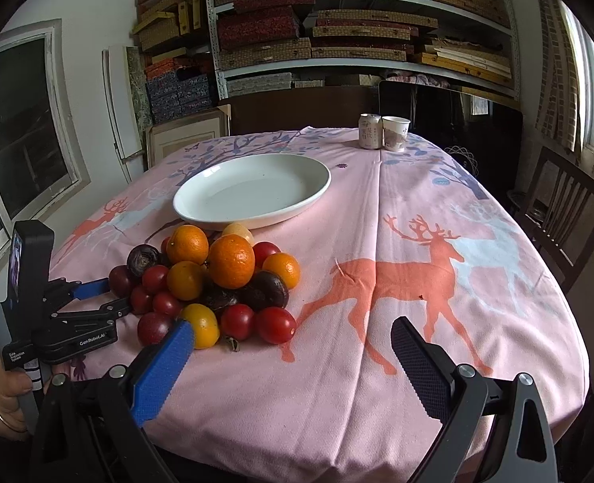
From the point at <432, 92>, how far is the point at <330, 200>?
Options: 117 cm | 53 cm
117 cm

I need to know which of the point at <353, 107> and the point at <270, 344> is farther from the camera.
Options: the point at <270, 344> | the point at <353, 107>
the point at <353, 107>

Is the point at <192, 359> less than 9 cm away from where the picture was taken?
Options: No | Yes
No

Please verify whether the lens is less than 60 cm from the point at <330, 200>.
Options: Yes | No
Yes

